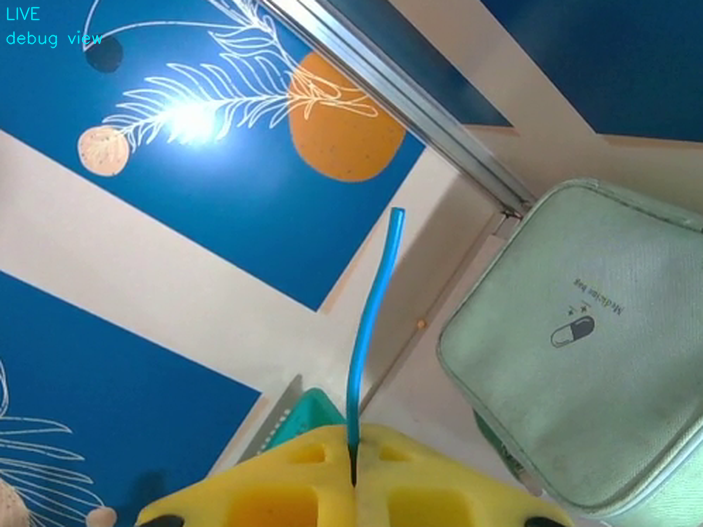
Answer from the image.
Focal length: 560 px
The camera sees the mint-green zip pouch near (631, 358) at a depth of 39.6 centimetres.
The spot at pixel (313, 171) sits 65.1 centimetres from the camera.
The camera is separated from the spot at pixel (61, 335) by 59.2 centimetres.
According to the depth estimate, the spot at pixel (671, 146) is 42.0 centimetres from the camera.
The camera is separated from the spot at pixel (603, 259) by 45.5 centimetres.
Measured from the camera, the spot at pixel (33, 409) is 60.1 centimetres away.
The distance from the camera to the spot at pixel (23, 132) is 52.8 centimetres.
